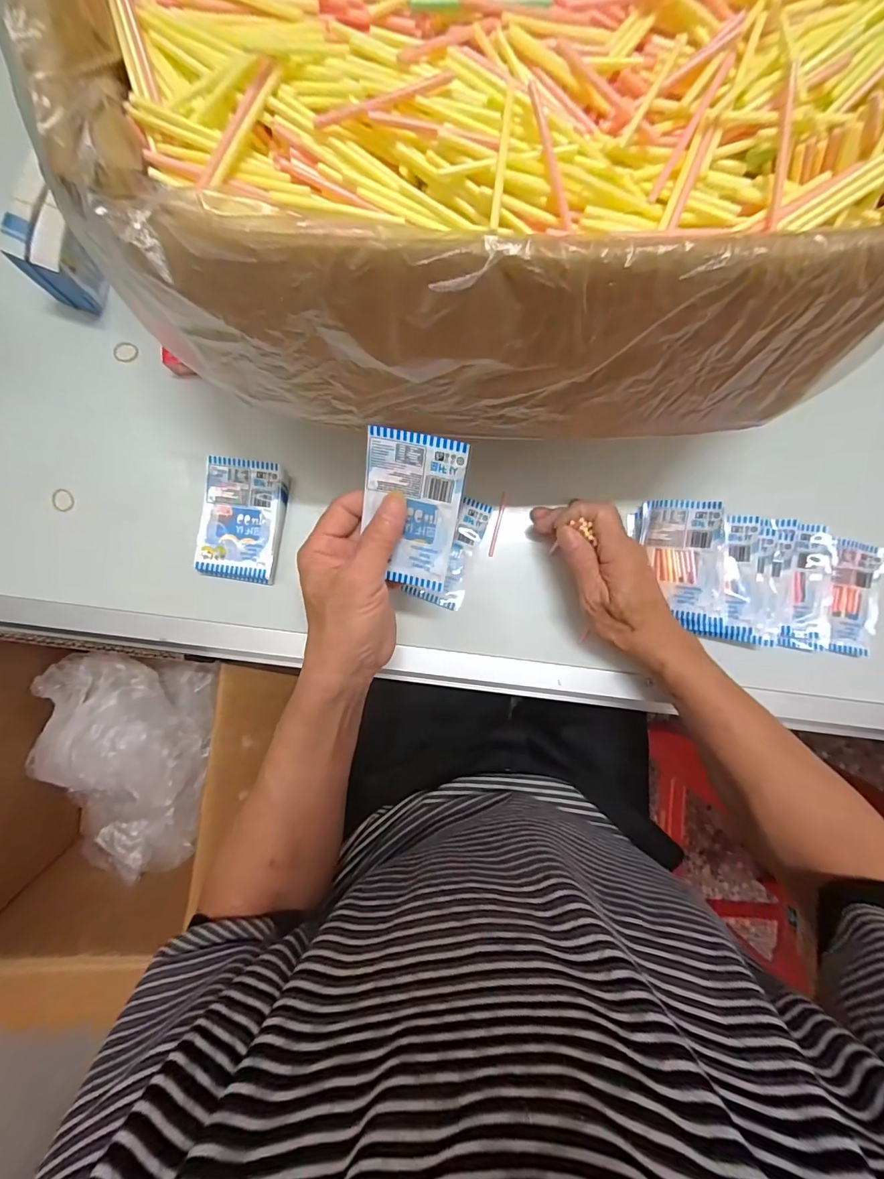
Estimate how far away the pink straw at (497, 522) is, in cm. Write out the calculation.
Edge pixels: (505, 494), (490, 557)
Physical size ≈ 6.2 cm
Size in pixels = √((505 - 490)² + (557 - 494)²) = 65 px
Focal length ≈ 440 px
Distance from the camera = focal length × physical size / size in pixels = 440 × 6.2 / 65 = 42.0 cm
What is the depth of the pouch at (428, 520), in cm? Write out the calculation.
Edge pixels: (419, 433), (394, 583)
Physical size ≈ 10.4 cm
Size in pixels = √((419 - 394)² + (583 - 433)²) = 152 px
Distance from the camera = focal length × physical size / size in pixels = 440 × 10.4 / 152 = 30.1 cm
